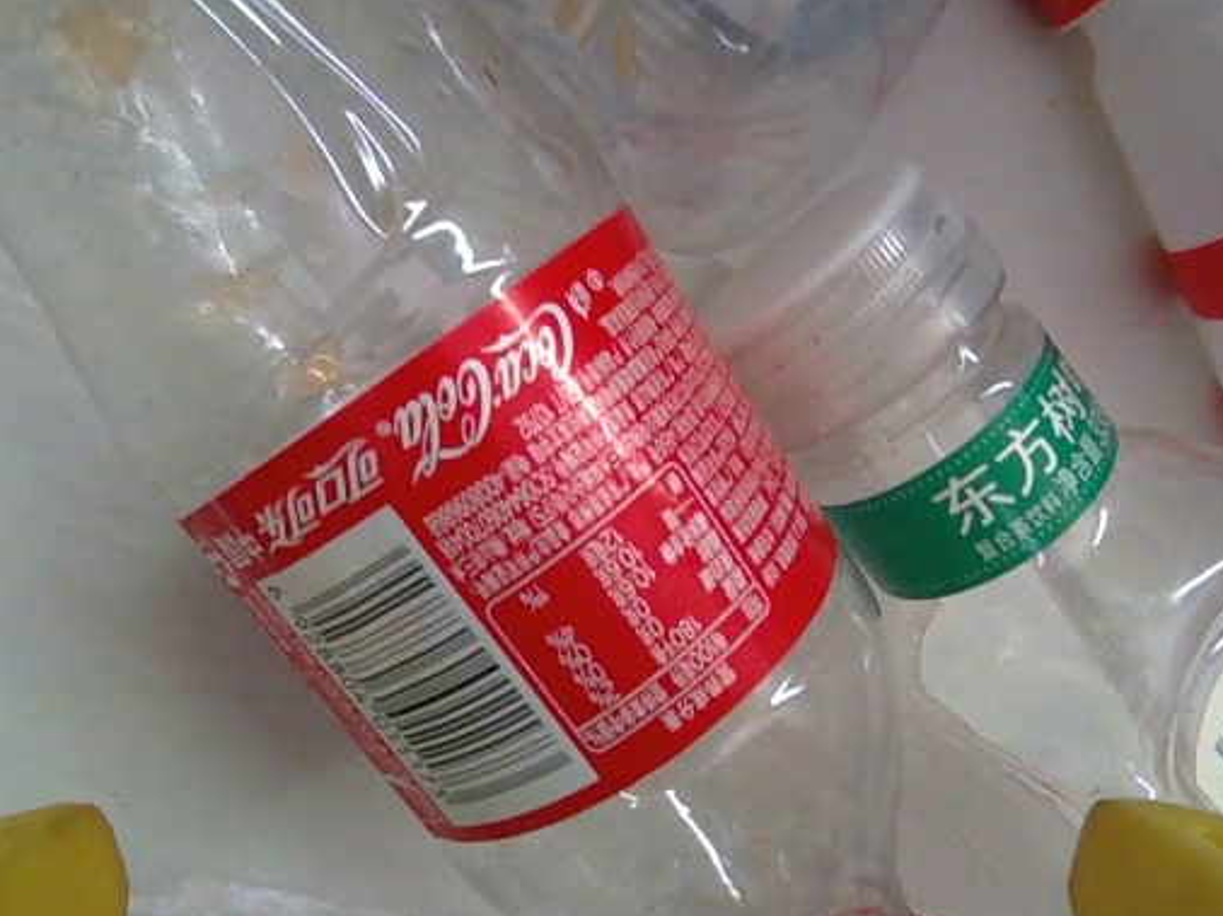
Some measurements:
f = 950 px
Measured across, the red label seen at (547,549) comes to 2.1 inches.
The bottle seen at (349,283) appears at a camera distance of 3.3 inches.
